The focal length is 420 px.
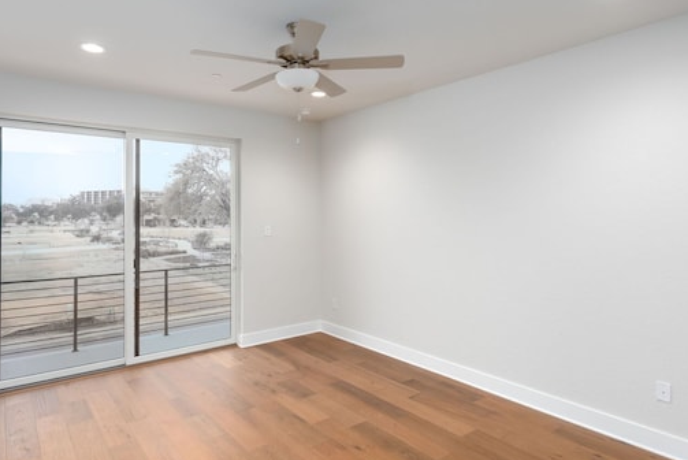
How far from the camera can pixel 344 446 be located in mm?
2803

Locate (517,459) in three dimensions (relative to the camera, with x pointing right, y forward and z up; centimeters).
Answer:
(106, 271, -141)

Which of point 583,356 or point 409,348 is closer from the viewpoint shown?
point 583,356

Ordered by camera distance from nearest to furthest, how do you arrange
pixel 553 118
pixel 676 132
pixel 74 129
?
pixel 676 132 < pixel 553 118 < pixel 74 129

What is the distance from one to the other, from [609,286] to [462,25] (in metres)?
2.02

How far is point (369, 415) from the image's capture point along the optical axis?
3.23 meters

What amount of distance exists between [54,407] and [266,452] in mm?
1863

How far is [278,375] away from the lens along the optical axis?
395cm

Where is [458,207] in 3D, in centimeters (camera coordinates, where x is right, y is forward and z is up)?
(104, 389, 21)

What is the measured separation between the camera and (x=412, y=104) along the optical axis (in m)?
4.23

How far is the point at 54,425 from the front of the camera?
2976 mm

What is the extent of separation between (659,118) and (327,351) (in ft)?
11.7

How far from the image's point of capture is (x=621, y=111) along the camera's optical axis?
288cm

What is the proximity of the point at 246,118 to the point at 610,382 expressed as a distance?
13.5ft

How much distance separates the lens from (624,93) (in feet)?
9.39

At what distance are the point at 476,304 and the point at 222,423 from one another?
2.30 metres

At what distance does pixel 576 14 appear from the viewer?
256 centimetres

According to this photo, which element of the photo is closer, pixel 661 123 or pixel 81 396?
pixel 661 123

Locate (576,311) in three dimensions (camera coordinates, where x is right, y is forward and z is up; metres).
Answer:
(1.68, 3.16, -0.58)

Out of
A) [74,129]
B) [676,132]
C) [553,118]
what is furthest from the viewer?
[74,129]

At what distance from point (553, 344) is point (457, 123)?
199 centimetres

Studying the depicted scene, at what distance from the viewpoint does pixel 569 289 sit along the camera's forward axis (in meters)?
3.20

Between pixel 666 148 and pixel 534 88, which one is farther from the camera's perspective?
pixel 534 88
